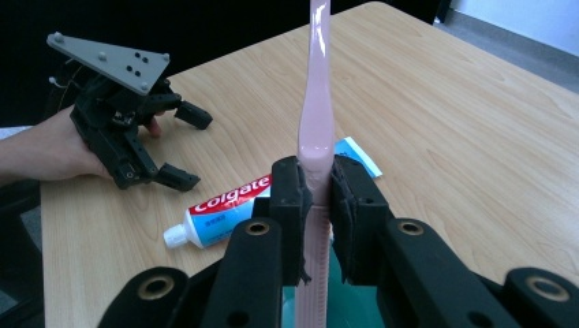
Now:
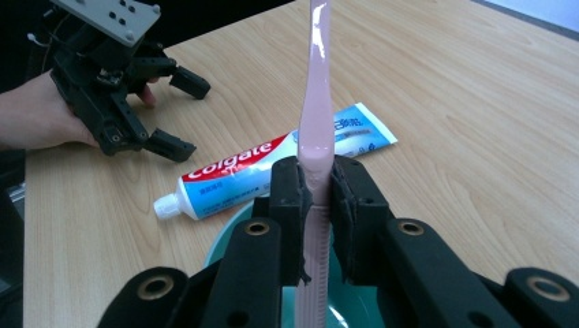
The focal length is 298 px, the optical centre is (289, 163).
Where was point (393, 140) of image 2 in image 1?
[379, 173]
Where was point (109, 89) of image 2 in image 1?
[123, 129]
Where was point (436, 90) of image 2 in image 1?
[418, 124]
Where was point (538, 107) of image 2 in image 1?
[508, 142]
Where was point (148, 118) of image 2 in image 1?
[154, 147]
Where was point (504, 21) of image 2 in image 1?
[481, 56]
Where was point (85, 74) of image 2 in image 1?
[102, 116]
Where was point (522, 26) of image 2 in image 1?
[497, 63]
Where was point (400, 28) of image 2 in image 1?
[387, 61]
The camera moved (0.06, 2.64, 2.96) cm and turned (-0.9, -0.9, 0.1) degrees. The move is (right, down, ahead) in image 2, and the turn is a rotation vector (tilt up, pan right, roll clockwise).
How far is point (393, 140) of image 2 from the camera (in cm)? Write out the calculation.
Same point in image 1: (379, 173)
Lens distortion: small
With the camera's turn undone = (379, 173) rotated by (0.9, 0.9, -0.1) degrees = (384, 168)
Shift in y = 168 − 140 = 28 px
Pixels from centre = 168 − 163 = 5 px
Depth = (focal length × move down − pixels from centre × move ahead) / shift = (298 × 2.64 − 5 × 2.96) / 28 = (786.72 − 14.8) / 28 = 771.92 / 28 = 27.6 cm
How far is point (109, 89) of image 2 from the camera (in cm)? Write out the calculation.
Same point in image 1: (123, 129)
Lens distortion: small
With the camera's turn undone = (123, 129) rotated by (0.9, 0.9, -0.1) degrees = (129, 125)
Shift in y = 125 − 89 = 36 px
Pixels from centre = 125 − 163 = -38 px
Depth = (focal length × move down − pixels from centre × move ahead) / shift = (298 × 2.64 − (-38) × 2.96) / 36 = (786.72 − (-112.48)) / 36 = 899.2 / 36 = 25.0 cm
